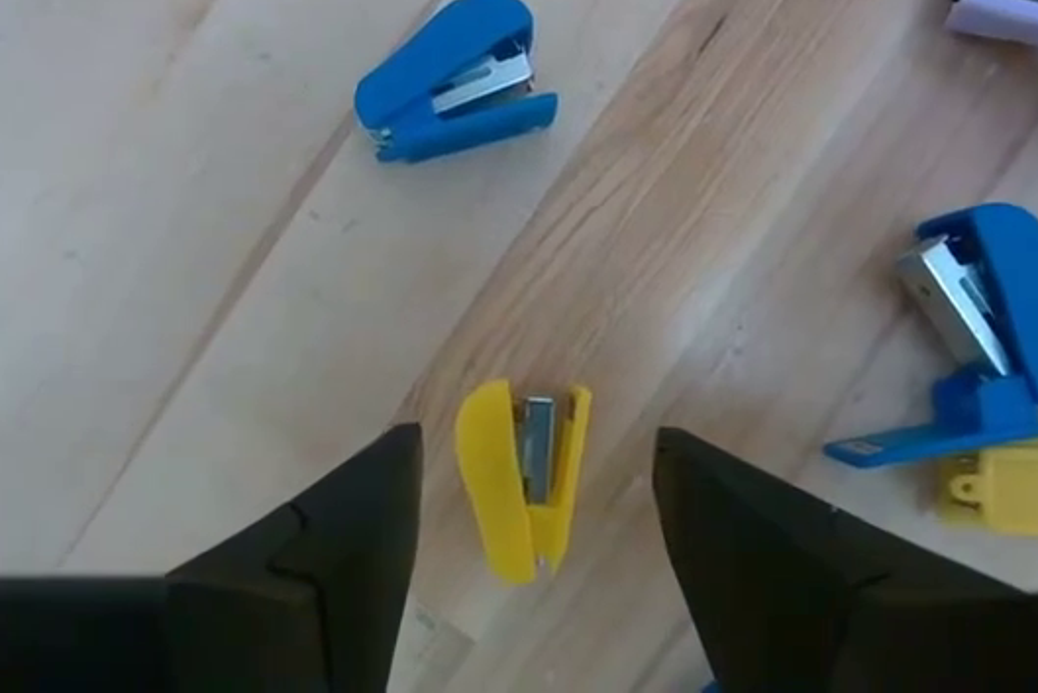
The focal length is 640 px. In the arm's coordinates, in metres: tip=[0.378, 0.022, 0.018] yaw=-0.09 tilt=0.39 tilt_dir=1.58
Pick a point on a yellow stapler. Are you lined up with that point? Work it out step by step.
Yellow stapler: pixel (520, 436)
Going straight down, the gripper lands at: (536, 439)
Error right in the picture ≈ -0.003 m
Error up in the picture ≈ 0.000 m
Picture right, in the arm's axes = (cos(yaw), sin(yaw)) = (cos(-0.09), sin(-0.09)) = (0.996, -0.090)
Picture up, in the arm's axes = (-sin(yaw), cos(yaw)) = (0.090, 0.996)
Move = error right × picture right + error up × picture up = -0.003 × (0.996, -0.090) + 0.000 × (0.090, 0.996) = (-0.003, 0.000) m
Target = tip + move = (0.378, 0.022) + (-0.003, 0.000) = (0.375, 0.022) m
Distance to move = √((-0.003)² + 0.000²) = 0.003 m
Lined up (within 0.02 m)? 0.003 < 0.02, so yes
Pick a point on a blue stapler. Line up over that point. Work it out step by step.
Blue stapler: pixel (446, 101)
Going straight down, the gripper lands at: (536, 439)
Error right in the picture ≈ -0.018 m
Error up in the picture ≈ 0.067 m
Picture right, in the arm's axes = (cos(yaw), sin(yaw)) = (cos(-0.09), sin(-0.09)) = (0.996, -0.090)
Picture up, in the arm's axes = (-sin(yaw), cos(yaw)) = (0.090, 0.996)
Move = error right × picture right + error up × picture up = -0.018 × (0.996, -0.090) + 0.067 × (0.090, 0.996) = (-0.012, 0.068) m
Target = tip + move = (0.378, 0.022) + (-0.012, 0.068) = (0.366, 0.090) m
Distance to move = √((-0.012)² + 0.068²) = 0.069 m
Lined up before the move (within 0.02 m)? 0.069 ≥ 0.02, so no
